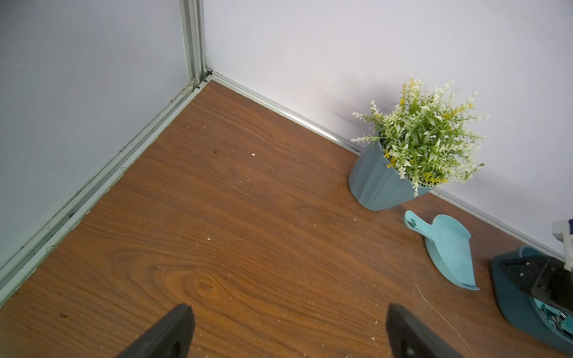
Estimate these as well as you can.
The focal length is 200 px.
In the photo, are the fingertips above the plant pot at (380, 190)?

no

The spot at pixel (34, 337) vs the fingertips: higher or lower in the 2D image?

lower

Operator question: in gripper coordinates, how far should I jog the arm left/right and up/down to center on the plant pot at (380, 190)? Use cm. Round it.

17 cm to the right / 8 cm down

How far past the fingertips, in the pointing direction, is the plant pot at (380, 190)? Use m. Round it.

0.26 m

